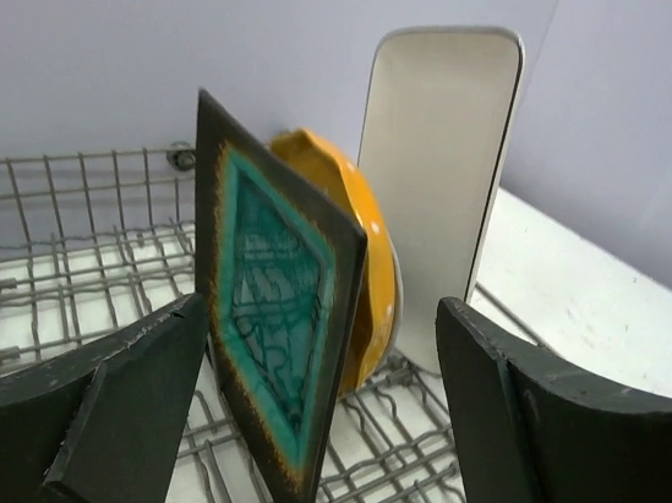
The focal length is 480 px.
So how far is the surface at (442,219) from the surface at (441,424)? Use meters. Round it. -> 0.16
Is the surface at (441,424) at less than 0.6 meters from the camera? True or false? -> true
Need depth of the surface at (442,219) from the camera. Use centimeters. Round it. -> 35
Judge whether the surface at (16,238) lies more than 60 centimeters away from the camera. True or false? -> false
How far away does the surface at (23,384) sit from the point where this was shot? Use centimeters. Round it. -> 8
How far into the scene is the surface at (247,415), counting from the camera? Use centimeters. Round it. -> 33
